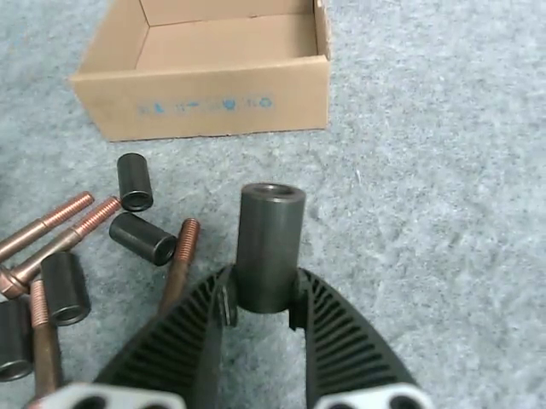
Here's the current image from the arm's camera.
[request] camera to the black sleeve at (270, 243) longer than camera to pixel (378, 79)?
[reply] No.
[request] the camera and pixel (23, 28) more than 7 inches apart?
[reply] Yes.
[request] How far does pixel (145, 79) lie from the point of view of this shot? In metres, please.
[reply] ~0.215 metres.
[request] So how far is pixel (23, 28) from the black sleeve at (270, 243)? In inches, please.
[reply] ~15.7 inches.
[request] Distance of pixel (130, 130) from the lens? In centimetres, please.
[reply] ~24.8 centimetres.
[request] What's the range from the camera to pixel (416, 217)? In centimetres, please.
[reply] ~20.8 centimetres.
